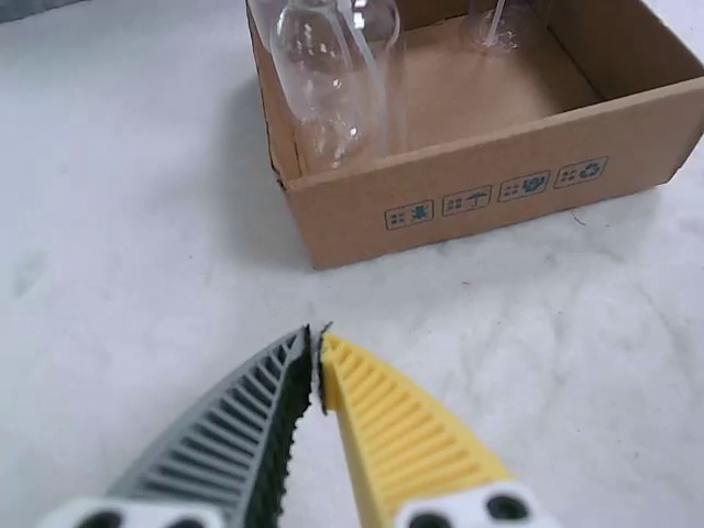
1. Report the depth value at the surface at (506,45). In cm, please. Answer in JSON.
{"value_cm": 28.2}
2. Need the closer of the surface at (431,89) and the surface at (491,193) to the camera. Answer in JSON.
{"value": "surface at (491,193)"}
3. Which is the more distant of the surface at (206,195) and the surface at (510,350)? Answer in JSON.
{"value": "surface at (206,195)"}
